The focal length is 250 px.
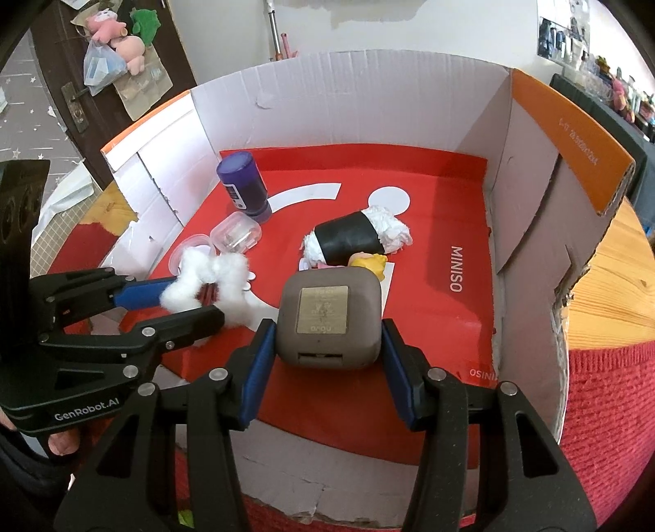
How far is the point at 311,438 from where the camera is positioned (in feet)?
0.315

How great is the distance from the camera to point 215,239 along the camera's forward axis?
6.79 inches

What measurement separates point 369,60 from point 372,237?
0.418 feet

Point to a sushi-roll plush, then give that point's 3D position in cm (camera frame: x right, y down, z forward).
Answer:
[356, 237], at (1.8, -1.4, 14.7)

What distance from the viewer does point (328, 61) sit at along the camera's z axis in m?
0.143

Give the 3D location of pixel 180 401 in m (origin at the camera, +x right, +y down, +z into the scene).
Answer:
(-0.047, 0.046, 0.063)

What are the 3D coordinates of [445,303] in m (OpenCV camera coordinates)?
(0.067, 0.023, 0.129)

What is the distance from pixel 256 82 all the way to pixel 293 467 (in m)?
0.259

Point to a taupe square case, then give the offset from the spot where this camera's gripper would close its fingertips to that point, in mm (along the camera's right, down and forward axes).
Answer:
(328,323), offset (0, -10, -25)

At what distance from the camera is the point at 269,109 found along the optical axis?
0.612 feet

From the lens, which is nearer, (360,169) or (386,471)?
(386,471)

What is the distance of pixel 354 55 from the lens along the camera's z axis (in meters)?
0.134

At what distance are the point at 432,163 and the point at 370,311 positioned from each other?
14.1 centimetres

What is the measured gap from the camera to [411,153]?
0.587 feet

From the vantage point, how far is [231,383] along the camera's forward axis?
0.072m

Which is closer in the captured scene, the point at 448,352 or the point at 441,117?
the point at 448,352

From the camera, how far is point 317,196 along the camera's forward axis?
202mm

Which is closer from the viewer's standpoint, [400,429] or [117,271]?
[400,429]

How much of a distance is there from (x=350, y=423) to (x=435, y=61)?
0.707 feet
